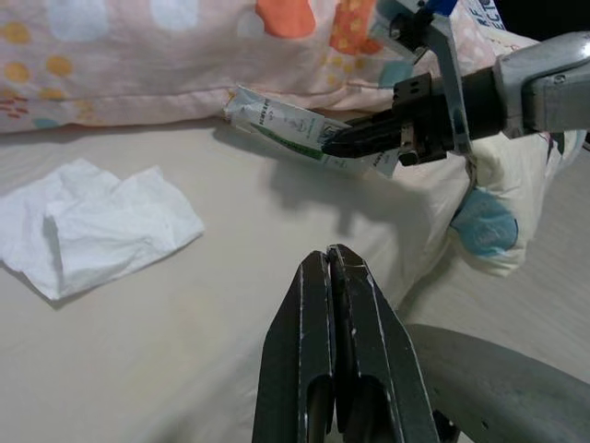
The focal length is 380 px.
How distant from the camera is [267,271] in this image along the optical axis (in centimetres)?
27.4

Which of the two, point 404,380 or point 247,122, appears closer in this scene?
point 404,380

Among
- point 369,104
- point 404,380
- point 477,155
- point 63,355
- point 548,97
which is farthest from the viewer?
point 477,155

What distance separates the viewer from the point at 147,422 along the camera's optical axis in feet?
0.669

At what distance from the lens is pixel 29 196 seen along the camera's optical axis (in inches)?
10.52

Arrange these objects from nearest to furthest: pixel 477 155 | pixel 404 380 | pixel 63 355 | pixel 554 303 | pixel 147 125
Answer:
pixel 404 380 < pixel 63 355 < pixel 147 125 < pixel 477 155 < pixel 554 303

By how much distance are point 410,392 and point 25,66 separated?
12.61 inches

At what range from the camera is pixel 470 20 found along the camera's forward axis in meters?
0.411

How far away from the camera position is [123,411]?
204mm

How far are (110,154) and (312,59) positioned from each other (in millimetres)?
193

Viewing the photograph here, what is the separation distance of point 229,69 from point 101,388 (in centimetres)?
25.5

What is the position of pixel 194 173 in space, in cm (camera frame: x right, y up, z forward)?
(-8.6, 4.0, 31.4)

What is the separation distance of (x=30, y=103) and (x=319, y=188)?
23.1cm

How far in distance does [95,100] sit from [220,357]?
8.63 inches

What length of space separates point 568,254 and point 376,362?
3.888 ft

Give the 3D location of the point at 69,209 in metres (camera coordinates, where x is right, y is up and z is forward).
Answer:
(-0.157, 0.009, 0.260)

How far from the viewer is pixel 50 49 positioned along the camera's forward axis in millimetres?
266

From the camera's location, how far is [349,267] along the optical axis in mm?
86

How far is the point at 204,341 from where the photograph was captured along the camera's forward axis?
0.235 meters

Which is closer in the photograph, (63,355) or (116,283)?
(63,355)

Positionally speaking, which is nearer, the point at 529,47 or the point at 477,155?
the point at 529,47

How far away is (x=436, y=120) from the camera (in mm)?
274

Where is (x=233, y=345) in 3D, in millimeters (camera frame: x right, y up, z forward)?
(-41, -78, 239)
